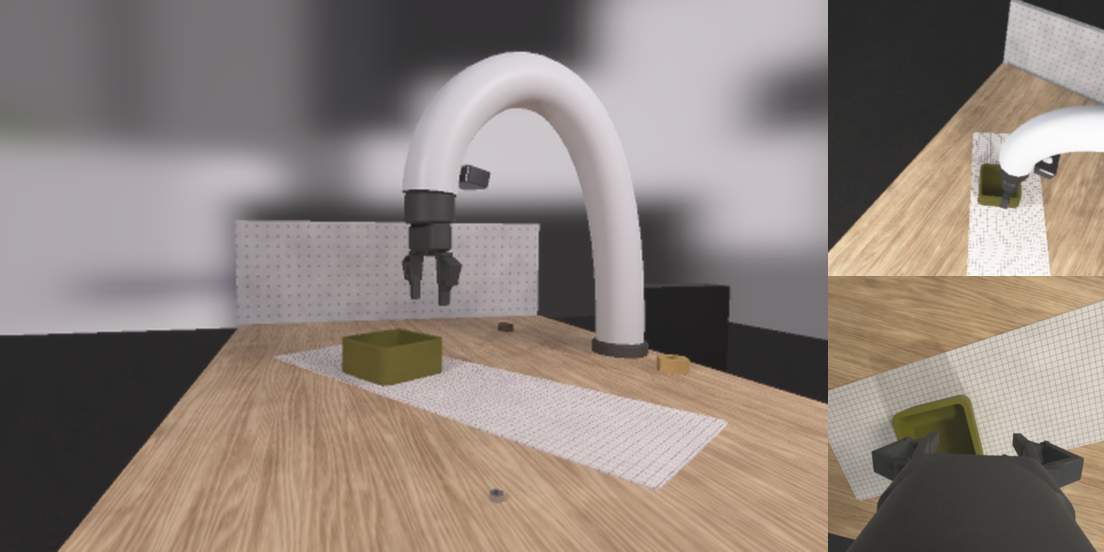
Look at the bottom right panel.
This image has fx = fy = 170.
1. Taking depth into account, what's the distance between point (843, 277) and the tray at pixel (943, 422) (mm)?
254
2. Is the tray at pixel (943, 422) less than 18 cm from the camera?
No
